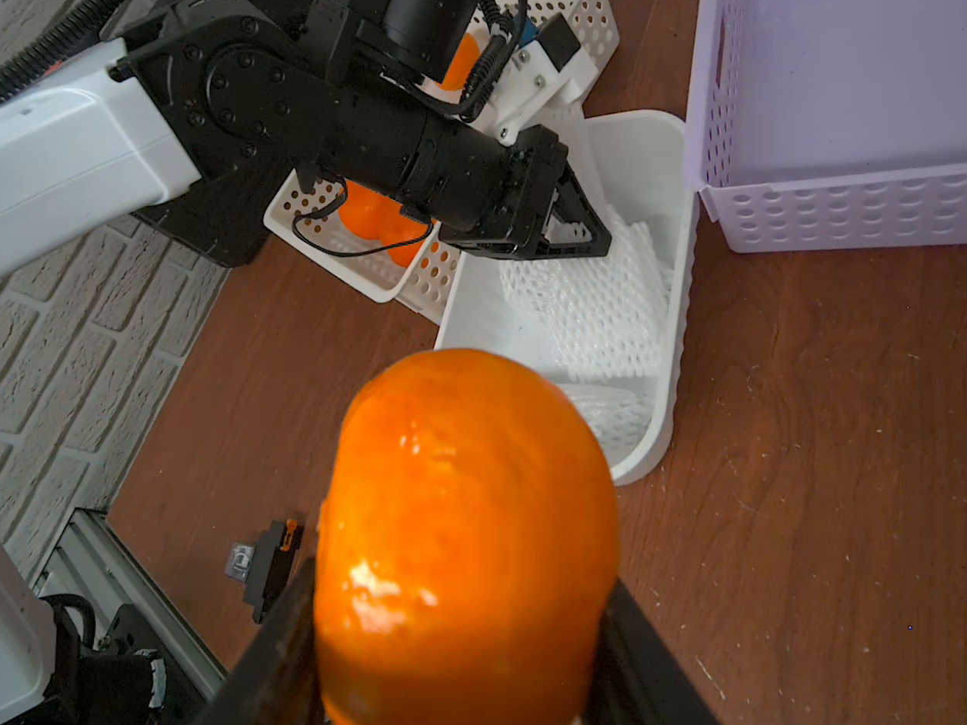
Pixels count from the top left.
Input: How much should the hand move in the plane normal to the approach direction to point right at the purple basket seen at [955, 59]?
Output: 30.6 cm right / 6.4 cm up
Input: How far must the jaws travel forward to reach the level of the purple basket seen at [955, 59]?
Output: 28.5 cm
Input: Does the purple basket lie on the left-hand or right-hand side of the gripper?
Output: right
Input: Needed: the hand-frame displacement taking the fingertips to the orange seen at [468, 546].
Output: 0.1 cm right / 3.1 cm up / 1.7 cm back
